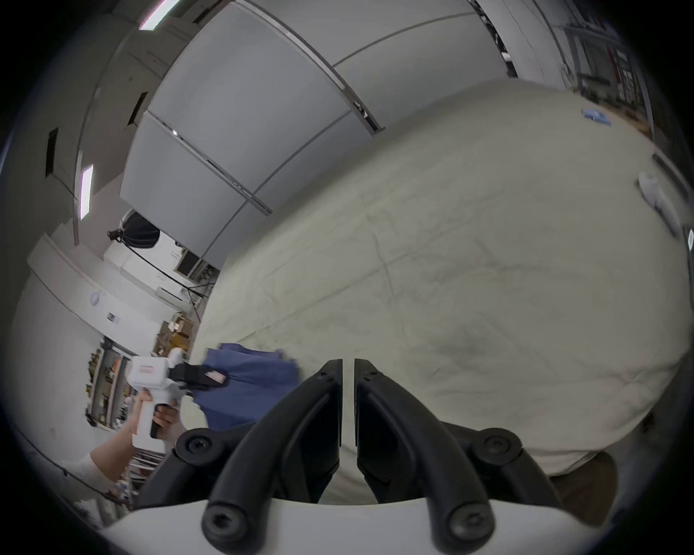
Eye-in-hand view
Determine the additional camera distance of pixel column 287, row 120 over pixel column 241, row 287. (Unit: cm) 24.4 cm more distance.
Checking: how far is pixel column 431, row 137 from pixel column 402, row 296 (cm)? Close to 52.3 cm.
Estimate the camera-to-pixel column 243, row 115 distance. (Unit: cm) Roughly 94.0 cm from the viewpoint.
